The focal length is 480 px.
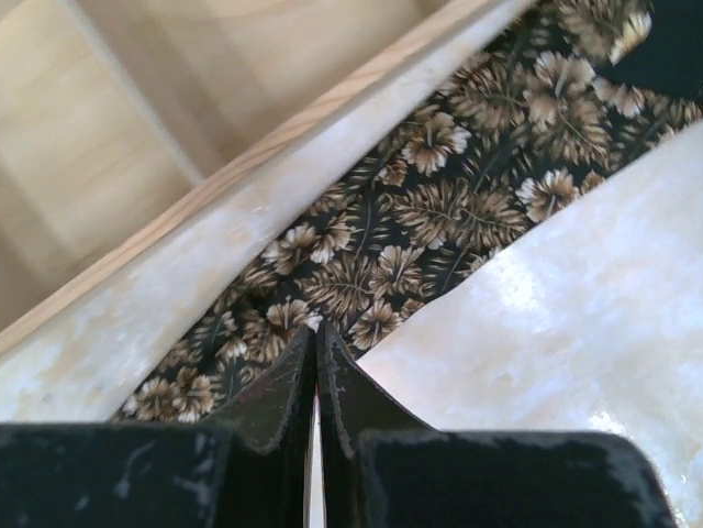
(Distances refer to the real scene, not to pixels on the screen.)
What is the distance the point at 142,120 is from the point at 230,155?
0.129ft

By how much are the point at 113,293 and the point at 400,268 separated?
0.13m

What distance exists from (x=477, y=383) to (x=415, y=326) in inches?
1.63

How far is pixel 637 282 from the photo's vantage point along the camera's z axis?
0.22 metres

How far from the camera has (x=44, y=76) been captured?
0.625ft

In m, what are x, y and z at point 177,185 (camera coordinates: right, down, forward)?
(-0.075, -0.034, 0.201)

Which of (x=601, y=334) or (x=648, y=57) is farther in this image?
(x=601, y=334)

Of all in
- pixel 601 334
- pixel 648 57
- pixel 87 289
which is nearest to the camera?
pixel 87 289

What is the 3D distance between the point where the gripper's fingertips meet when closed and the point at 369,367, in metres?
0.08

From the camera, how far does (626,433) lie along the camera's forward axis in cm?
23.3

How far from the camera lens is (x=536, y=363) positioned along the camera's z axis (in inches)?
8.86

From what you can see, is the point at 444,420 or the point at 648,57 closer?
the point at 648,57

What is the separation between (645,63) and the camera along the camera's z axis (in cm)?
19.5

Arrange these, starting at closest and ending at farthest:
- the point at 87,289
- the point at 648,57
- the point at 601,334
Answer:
the point at 87,289
the point at 648,57
the point at 601,334

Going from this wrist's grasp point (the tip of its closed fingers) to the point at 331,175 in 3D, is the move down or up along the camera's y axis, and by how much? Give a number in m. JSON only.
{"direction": "up", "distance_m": 0.059}

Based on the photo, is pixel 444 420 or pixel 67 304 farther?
pixel 444 420

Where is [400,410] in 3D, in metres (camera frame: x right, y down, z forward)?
(0.008, 0.025, 0.083)

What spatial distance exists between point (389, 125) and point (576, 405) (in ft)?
0.52

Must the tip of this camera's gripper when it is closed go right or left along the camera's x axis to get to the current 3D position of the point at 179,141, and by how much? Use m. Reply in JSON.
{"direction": "left", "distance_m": 0.059}

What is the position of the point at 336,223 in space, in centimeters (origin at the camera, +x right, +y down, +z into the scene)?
(-0.7, -1.7, 20.7)

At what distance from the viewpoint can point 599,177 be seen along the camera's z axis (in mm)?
207

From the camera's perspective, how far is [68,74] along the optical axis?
0.19m

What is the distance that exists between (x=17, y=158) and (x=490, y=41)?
0.20 m

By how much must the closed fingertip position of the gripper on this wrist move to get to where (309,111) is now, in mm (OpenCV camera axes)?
(-3, -71, 6)

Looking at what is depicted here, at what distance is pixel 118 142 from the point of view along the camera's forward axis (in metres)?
0.20

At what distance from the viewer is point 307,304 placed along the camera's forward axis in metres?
0.21

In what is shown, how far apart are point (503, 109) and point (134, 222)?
0.16m
